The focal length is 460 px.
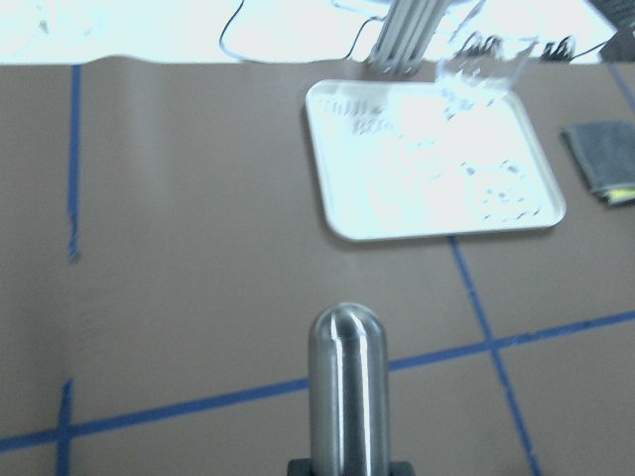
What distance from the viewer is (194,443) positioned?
1.269 feet

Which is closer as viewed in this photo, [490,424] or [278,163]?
[490,424]

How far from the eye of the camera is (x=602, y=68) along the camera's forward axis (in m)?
0.762

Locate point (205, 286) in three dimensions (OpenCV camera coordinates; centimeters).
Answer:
(-10.9, 4.4, 44.9)

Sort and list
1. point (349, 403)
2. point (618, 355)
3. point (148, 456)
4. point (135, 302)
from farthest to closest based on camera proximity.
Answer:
point (618, 355) → point (135, 302) → point (148, 456) → point (349, 403)

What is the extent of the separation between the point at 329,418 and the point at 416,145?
20.16 inches

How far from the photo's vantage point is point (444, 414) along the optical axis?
1.463ft

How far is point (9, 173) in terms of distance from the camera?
1.492 feet

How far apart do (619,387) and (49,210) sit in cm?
62.2

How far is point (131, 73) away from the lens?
54.0 centimetres

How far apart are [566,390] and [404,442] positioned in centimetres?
19.4

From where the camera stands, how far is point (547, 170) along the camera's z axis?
2.020 feet

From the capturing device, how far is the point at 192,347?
421mm

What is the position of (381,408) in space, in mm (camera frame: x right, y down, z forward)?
(16, 43, 120)

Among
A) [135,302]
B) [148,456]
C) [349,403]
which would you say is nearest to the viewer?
[349,403]

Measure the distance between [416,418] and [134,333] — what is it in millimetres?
273

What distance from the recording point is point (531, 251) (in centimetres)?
55.6

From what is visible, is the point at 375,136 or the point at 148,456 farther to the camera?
the point at 375,136

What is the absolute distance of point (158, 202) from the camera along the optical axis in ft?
1.562

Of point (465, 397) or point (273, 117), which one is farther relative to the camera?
point (273, 117)

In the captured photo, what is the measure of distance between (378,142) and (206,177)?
216mm

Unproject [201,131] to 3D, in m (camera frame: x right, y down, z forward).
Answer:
(-0.133, -0.125, 0.528)

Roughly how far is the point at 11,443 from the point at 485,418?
416mm
